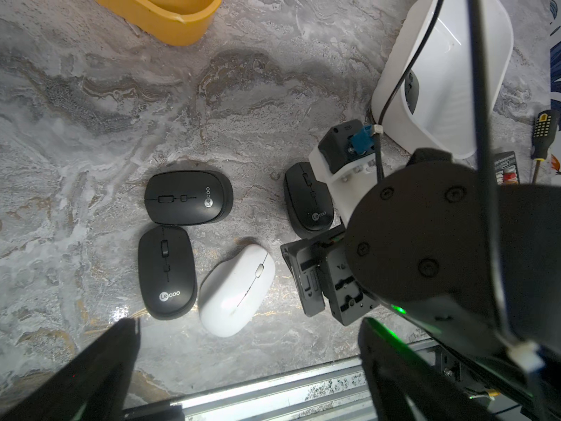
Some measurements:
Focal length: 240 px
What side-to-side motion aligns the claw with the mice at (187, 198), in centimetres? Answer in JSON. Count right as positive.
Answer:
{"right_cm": -6.7}
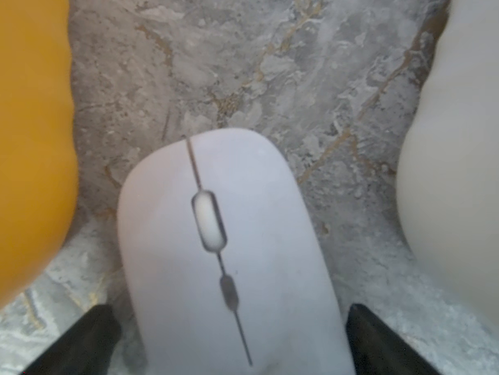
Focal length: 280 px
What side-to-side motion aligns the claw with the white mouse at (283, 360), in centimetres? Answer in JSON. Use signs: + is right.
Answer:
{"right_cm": 1.4}
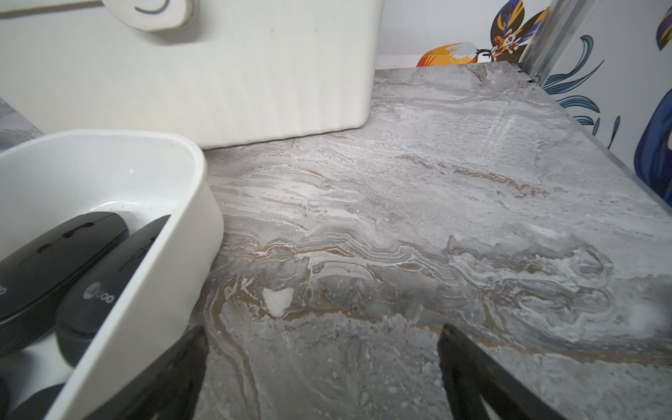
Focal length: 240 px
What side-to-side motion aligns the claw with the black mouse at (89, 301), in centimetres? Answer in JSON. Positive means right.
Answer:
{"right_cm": -12.5}
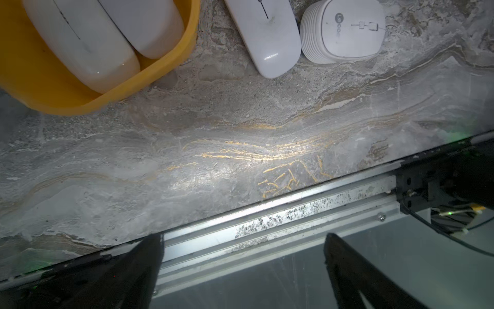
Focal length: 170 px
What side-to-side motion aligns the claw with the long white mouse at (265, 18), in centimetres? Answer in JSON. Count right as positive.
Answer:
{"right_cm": 2.1}
